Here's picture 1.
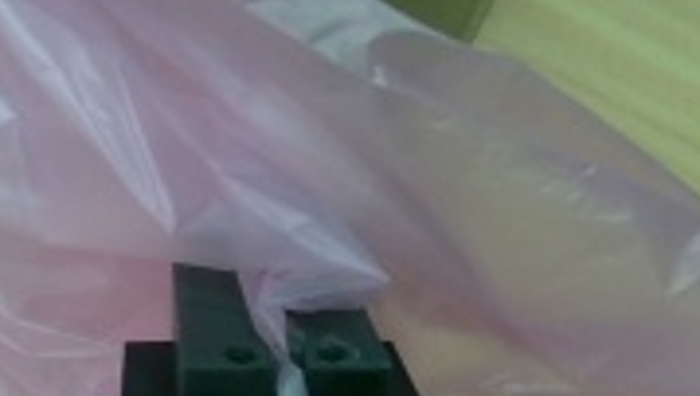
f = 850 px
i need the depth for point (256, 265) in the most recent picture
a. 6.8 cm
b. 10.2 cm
b

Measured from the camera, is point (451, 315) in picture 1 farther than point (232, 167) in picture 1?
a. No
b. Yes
b

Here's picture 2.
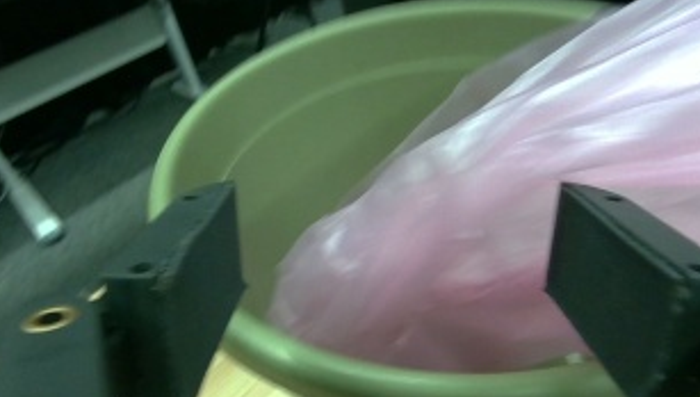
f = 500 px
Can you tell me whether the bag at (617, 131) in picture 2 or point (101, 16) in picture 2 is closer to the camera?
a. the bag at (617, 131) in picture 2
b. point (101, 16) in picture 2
a

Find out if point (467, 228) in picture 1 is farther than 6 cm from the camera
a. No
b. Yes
b

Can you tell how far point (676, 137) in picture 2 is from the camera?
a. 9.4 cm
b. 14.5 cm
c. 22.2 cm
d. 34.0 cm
b

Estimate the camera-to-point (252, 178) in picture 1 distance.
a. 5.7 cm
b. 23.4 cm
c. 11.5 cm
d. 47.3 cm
c

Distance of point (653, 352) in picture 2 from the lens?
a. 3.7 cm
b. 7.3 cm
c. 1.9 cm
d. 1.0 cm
b

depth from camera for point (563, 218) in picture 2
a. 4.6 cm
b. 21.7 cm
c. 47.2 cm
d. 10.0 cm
d

